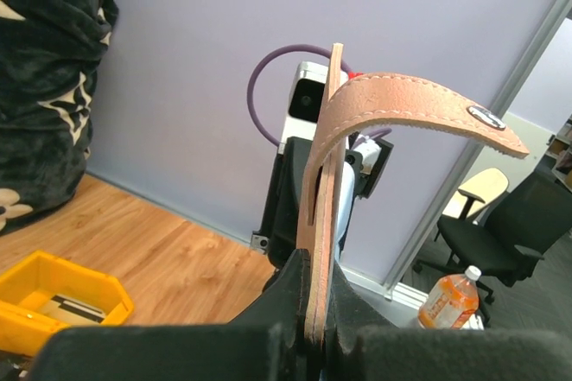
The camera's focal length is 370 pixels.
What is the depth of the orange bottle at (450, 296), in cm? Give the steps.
Physical span ≈ 10.2 cm
Endpoints: (435, 287), (473, 312)
Span in pixels = √((473 − 435)² + (312 − 287)²) = 45 px
Depth = focal length × physical span ÷ span in pixels = 370 × 10.2 ÷ 45 = 83.9 cm
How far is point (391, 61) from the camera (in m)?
0.782
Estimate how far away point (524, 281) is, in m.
3.273
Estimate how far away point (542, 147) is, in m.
3.553
